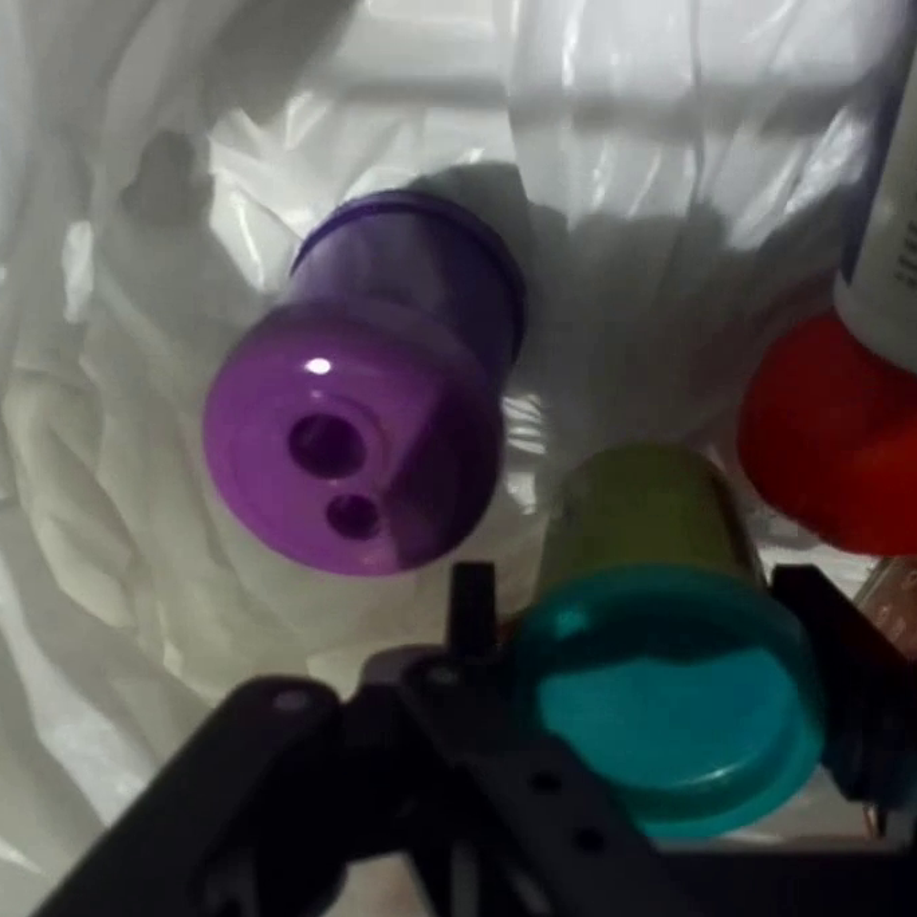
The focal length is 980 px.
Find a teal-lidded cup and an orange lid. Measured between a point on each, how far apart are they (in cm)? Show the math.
Teal-lidded cup: at (665, 668), depth ~ 14.4 cm
Orange lid: at (880, 453), depth ~ 15.5 cm
Offset in the image plane ~ 4.8 cm
Depth offset = 15.5 - 14.4 = 1.1 cm
Straight-line distance = sqrt(offset in the image plane**2 + depth offset**2) = sqrt(4.8**2 + 1.1**2) = 4.9 cm
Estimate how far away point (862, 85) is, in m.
0.153
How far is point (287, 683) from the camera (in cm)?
11.8
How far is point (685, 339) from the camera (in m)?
0.184
